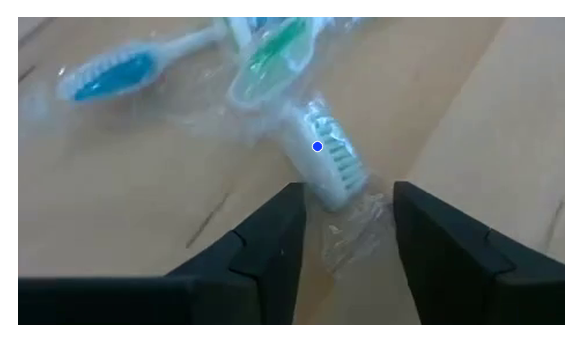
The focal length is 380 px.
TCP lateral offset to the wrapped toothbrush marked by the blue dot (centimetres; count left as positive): +1.0
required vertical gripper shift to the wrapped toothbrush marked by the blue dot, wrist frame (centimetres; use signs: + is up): +1.3
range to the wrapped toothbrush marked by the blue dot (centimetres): 10.7
